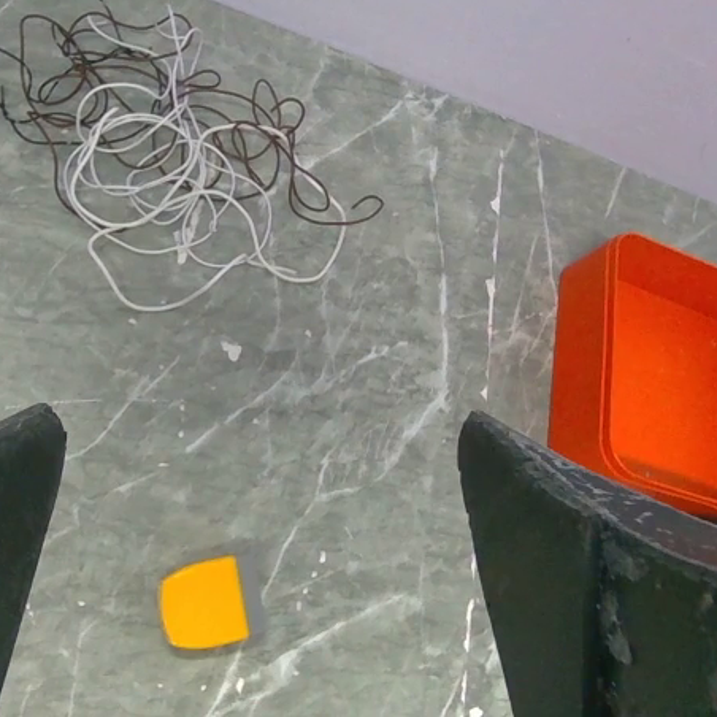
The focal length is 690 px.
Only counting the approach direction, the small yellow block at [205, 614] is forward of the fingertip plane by 3.2 cm.
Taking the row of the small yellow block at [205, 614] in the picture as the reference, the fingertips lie above it.
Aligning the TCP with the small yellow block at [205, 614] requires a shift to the left.
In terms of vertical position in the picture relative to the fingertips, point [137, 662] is further down.
